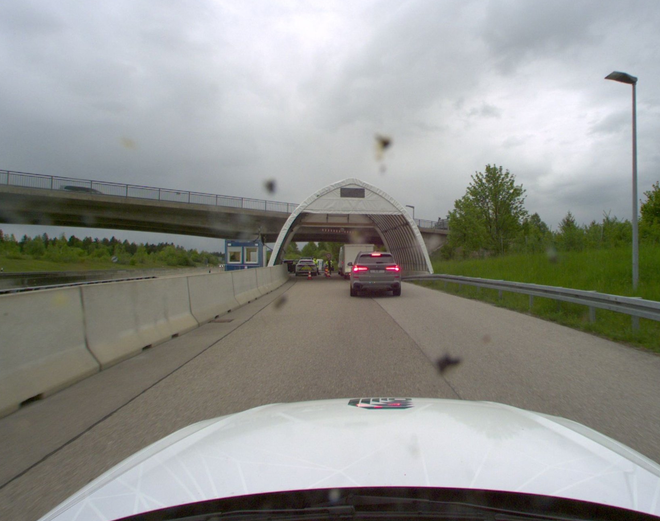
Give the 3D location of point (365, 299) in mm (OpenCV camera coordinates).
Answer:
(1326, 1365, 13682)

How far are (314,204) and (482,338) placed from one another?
19.4 m

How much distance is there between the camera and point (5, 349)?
451 cm

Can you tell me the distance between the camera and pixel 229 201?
40.0 meters

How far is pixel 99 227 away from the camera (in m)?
45.6

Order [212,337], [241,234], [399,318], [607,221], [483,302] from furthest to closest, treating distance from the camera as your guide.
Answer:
[241,234] → [607,221] → [483,302] → [399,318] → [212,337]

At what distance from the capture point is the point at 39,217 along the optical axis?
38.7 meters

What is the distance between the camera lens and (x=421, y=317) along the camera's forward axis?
9.33 metres

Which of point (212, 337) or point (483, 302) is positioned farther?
point (483, 302)

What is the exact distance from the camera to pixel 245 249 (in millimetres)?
28691

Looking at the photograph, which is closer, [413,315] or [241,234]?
[413,315]

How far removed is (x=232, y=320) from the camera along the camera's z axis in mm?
10020

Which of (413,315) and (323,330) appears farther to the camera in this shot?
(413,315)

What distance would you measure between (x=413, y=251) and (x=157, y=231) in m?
32.8

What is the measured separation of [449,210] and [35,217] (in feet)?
124

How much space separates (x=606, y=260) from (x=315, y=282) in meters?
16.0

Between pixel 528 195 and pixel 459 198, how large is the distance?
29.3 ft

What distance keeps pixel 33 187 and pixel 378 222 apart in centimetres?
2710

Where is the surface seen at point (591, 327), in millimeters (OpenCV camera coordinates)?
(5120, 1290, 7101)

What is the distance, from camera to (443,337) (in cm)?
698

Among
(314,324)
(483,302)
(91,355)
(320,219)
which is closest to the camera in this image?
(91,355)

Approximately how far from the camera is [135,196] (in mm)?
35999

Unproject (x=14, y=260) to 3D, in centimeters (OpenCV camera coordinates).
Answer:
(-6361, -4, 8797)
